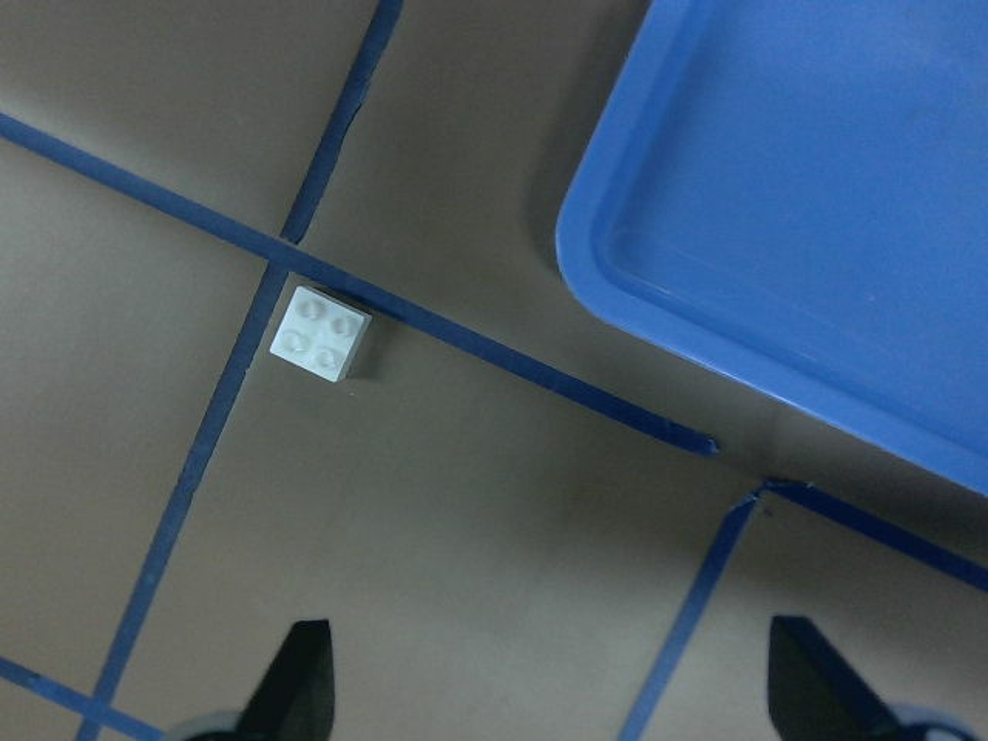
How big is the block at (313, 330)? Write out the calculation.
Actual size ≈ 3.5 cm
Endpoints: (283, 317), (358, 351)
Apparent size = sqrt((358 - 283)^2 + (351 - 317)^2) = 82 px
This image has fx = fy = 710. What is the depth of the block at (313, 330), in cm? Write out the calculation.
Depth = focal length * actual size / apparent size = 710 * 3.5 / 82 = 30.3 cm
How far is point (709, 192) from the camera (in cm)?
30.5
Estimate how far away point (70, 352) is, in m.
0.324
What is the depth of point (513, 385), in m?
0.319
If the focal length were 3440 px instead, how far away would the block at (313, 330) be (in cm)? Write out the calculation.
Depth = focal length * actual size / apparent size = 3440 * 3.5 / 82 = 146.8 cm
